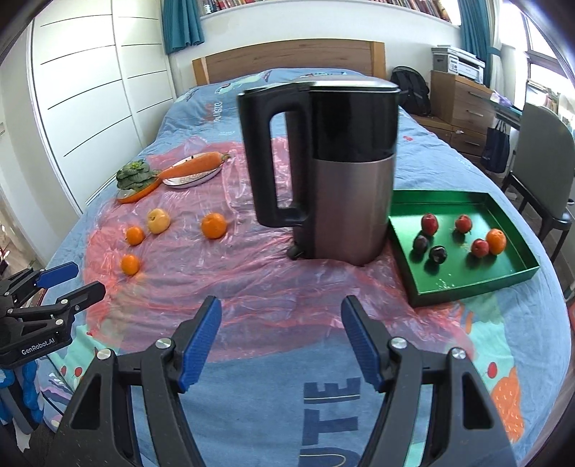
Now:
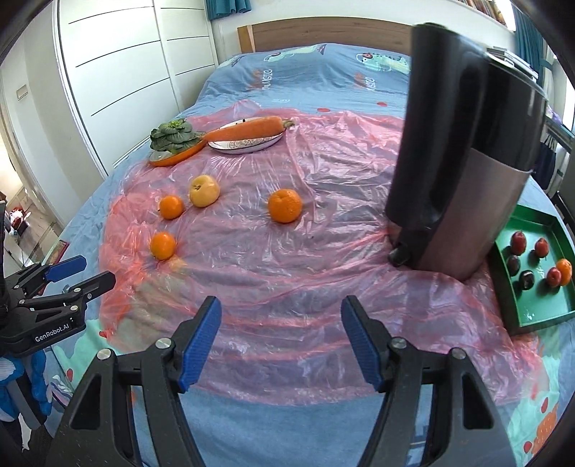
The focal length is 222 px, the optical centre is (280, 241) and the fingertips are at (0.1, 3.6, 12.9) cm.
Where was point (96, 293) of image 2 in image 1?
[84, 305]
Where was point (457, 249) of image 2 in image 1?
[345, 239]
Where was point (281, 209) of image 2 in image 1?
[209, 228]
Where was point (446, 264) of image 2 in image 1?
[340, 252]
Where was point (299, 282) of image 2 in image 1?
[218, 277]
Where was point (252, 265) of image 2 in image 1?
[190, 271]
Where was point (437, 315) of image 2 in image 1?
[326, 292]
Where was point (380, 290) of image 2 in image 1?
[276, 277]
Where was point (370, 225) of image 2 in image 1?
[278, 231]
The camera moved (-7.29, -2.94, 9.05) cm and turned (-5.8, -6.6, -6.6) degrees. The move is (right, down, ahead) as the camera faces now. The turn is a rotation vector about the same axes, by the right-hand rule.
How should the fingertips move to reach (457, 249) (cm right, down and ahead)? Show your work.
Match in image 1: (345, 239)
Lens distortion: too large to triangulate
Depth by eye ≈ 16.9 cm
Right of the camera ≈ 17.6 cm
Down from the camera ≈ 0.8 cm
From the fingertips = (right, down, depth) − fingertips = (17.6, 0.8, 16.9) − (0.1, 3.6, 12.9) = (17.5, -2.8, 4.0) cm
Between the fingers? no
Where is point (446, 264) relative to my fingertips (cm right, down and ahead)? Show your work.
Match in image 1: (340, 252)
Lens distortion: too large to triangulate
Depth by eye ≈ 18.6 cm
Right of the camera ≈ 17.6 cm
Down from the camera ≈ 2.5 cm
From the fingertips = (right, down, depth) − fingertips = (17.6, 2.5, 18.6) − (0.1, 3.6, 12.9) = (17.5, -1.1, 5.7) cm
Between the fingers? no
